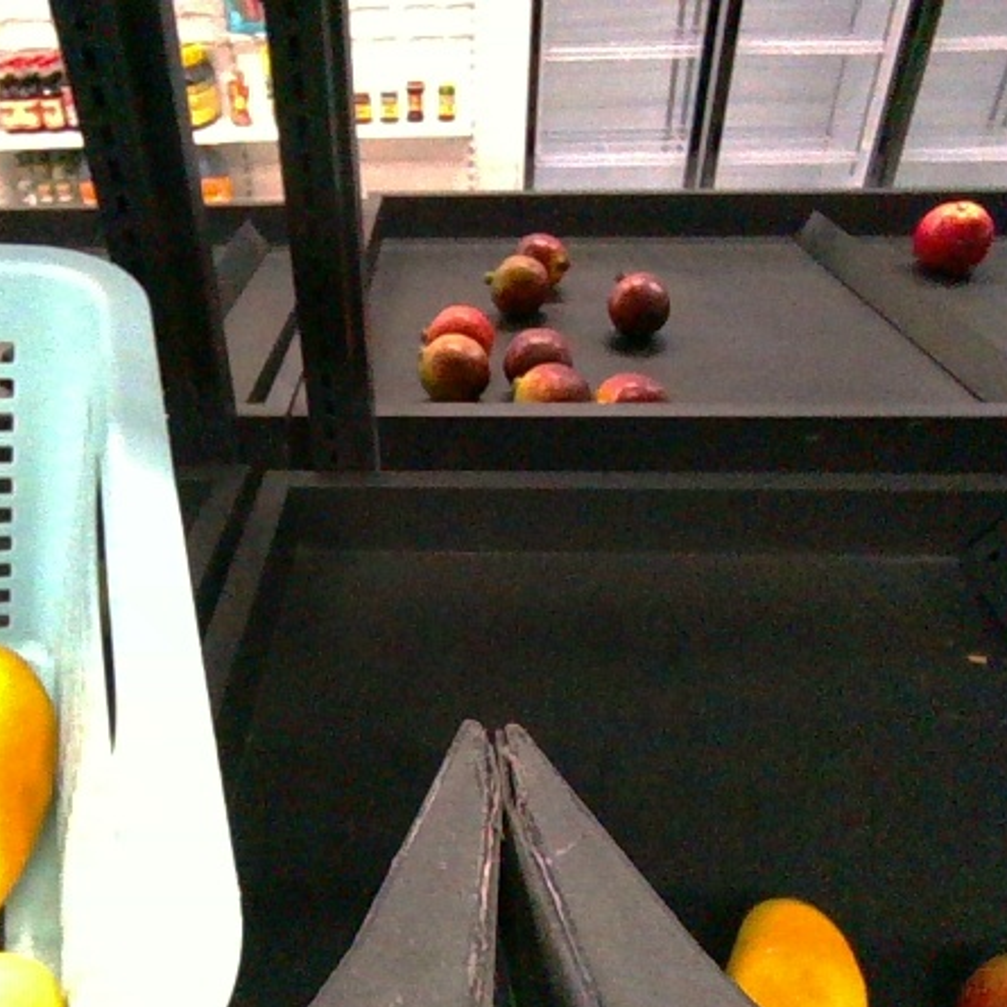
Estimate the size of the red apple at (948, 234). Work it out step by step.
True span: about 9.6 cm
Edge pixels: (927, 213), (978, 264)
Apparent span = sqrt((978 - 927)^2 + (264 - 213)^2) = 72 px
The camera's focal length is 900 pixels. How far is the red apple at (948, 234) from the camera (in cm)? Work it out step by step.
Depth = focal length * true span / apparent span = 900 * 9.6 / 72 = 120.0 cm
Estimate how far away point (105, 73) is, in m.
0.66
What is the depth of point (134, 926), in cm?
16.4
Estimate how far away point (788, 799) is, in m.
0.59
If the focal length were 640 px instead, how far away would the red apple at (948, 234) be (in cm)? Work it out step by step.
Depth = focal length * true span / apparent span = 640 * 9.6 / 72 = 85.3 cm
